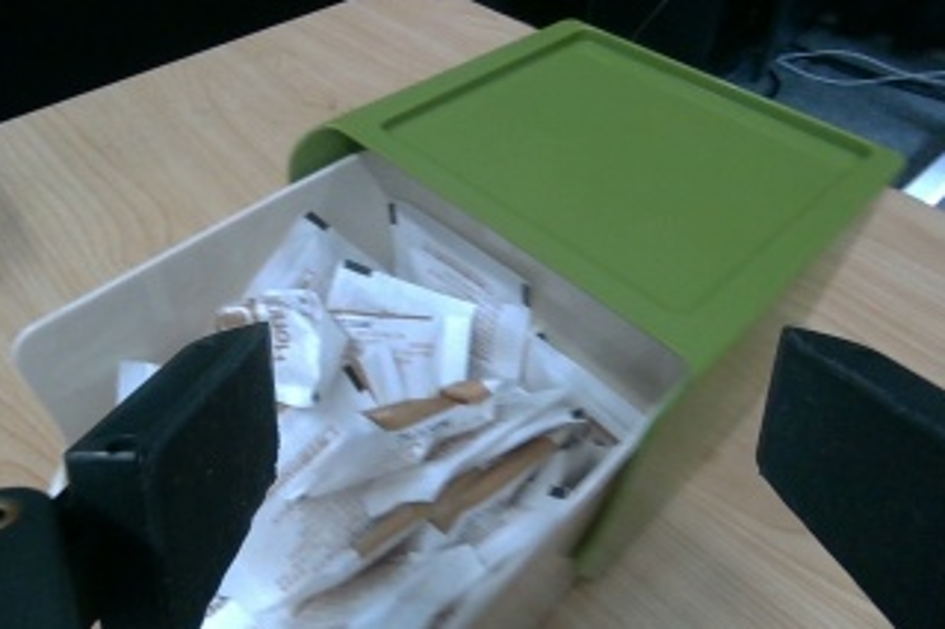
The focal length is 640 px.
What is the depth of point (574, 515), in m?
0.143
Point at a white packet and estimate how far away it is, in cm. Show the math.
Position in the image: (438, 261)
Endpoints: (406, 204), (521, 358)
Span in the image = sqrt((521 - 406)**2 + (358 - 204)**2) = 192 px
Physical span ~ 6.9 cm
Distance = focal length * physical span / span in the image = 640 * 6.9 / 192 = 23.0 cm
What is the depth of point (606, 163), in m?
0.200
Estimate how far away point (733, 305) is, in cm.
15.5
